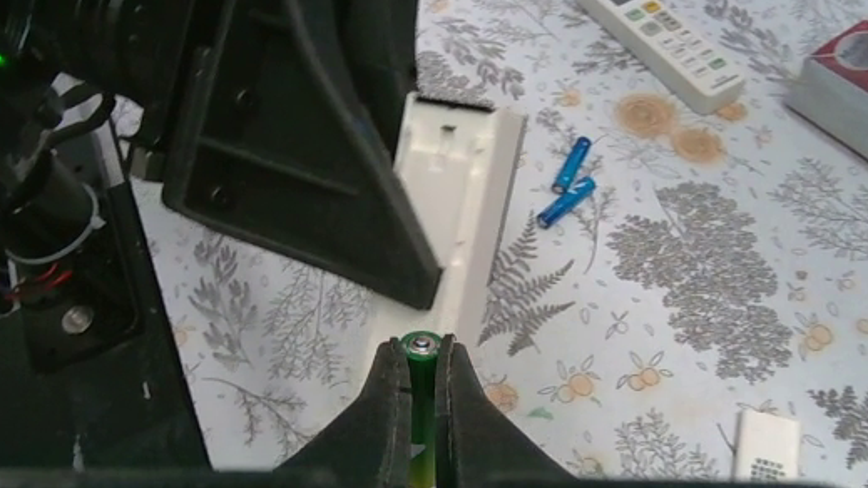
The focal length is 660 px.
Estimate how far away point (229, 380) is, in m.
0.376
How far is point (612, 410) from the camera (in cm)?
34.2
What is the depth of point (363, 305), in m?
0.391
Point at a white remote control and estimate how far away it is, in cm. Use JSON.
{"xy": [688, 62], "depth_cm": 43.3}
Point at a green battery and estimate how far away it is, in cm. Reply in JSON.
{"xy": [420, 343], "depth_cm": 14.3}
